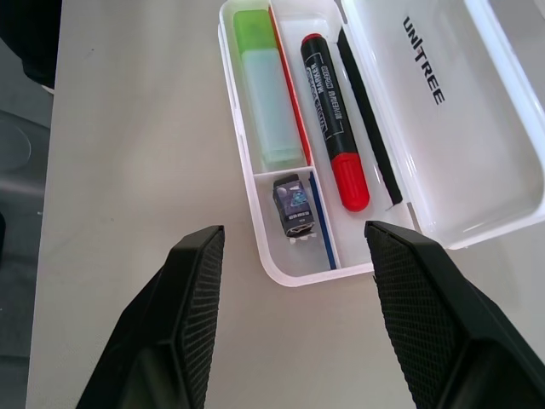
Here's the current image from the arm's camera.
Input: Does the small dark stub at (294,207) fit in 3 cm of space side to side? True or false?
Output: True.
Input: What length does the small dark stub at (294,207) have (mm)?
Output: Approximately 35 mm.
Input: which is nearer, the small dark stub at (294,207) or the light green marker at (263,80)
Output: The small dark stub.
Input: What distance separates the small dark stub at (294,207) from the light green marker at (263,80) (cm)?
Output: Approximately 9.3 cm.
